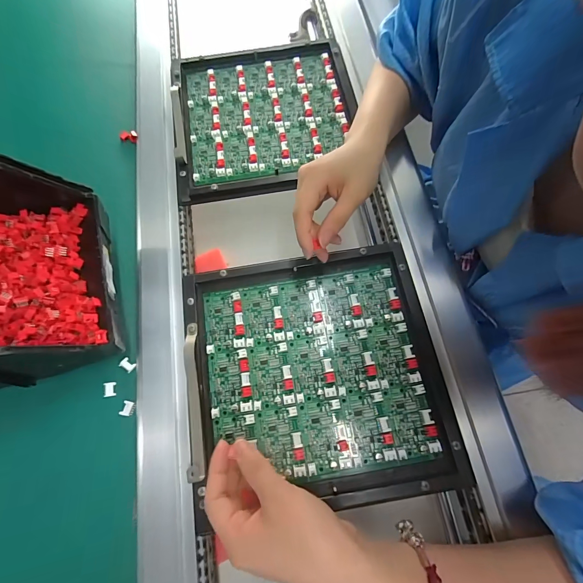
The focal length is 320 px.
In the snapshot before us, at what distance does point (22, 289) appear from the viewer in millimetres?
274

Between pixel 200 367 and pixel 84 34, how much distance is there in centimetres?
69.2

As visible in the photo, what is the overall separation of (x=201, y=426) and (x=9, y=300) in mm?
193

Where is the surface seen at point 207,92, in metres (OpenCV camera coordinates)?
(-0.115, -0.271, 0.436)

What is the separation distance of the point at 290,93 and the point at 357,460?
1.468ft

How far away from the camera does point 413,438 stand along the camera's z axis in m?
0.285

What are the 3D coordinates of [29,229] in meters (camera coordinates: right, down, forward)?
(-0.234, -0.056, 0.286)

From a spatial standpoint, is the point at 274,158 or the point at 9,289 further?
the point at 274,158

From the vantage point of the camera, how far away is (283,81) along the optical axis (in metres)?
0.438

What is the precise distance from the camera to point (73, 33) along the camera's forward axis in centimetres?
58.1

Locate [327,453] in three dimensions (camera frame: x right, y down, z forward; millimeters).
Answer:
(32, 145, 286)

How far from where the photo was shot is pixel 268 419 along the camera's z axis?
29.8 centimetres

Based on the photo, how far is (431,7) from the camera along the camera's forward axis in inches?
11.22

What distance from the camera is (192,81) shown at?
444 millimetres

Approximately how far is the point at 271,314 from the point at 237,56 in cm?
37.6

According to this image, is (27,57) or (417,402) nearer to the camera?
(417,402)

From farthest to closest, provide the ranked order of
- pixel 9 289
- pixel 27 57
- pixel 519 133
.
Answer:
pixel 27 57
pixel 9 289
pixel 519 133

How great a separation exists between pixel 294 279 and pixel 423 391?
0.166 metres

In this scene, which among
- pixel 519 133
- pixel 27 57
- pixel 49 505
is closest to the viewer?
pixel 519 133

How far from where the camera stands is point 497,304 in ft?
0.966

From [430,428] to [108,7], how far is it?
0.878 meters

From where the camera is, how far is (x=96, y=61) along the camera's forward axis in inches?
24.77

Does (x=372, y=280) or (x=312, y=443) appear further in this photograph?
(x=372, y=280)
